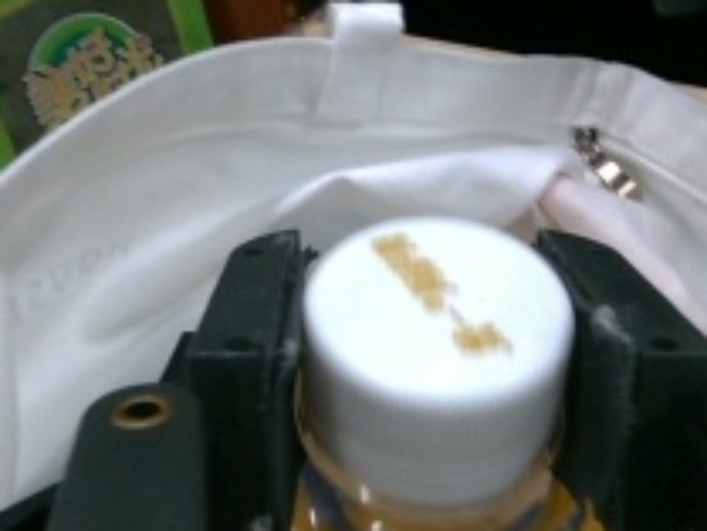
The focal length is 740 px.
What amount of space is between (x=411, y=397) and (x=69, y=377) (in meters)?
0.182

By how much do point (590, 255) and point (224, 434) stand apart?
5.2cm

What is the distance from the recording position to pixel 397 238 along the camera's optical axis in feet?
0.308

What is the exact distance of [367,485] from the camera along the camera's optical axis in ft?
0.277

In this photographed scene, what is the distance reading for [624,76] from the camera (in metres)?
0.288

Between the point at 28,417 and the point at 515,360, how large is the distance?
17.6cm

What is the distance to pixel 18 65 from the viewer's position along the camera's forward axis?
26.8 centimetres

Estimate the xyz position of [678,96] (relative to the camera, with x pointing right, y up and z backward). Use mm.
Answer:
(123, 64, -274)

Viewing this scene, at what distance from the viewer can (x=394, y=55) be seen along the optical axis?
0.249 meters

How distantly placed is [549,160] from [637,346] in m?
0.189

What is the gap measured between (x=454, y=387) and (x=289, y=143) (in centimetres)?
18.1

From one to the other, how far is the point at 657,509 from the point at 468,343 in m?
0.026

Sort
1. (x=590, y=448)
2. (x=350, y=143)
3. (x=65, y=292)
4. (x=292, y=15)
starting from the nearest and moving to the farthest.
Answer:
(x=590, y=448)
(x=65, y=292)
(x=350, y=143)
(x=292, y=15)

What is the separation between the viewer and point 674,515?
0.258 feet

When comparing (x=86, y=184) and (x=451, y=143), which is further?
(x=451, y=143)

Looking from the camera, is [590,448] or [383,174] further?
[383,174]

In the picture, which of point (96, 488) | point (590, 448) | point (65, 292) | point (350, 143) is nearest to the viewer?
point (96, 488)

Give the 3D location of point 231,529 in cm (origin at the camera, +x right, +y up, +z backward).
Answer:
(-1.3, -2.8, -7.8)

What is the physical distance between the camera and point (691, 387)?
0.242 feet

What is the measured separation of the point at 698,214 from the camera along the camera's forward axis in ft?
0.885

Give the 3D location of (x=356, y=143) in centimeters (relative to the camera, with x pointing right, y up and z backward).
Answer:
(0.1, 4.3, -25.8)

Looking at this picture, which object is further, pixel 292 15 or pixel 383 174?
pixel 292 15

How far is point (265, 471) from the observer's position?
7.7cm
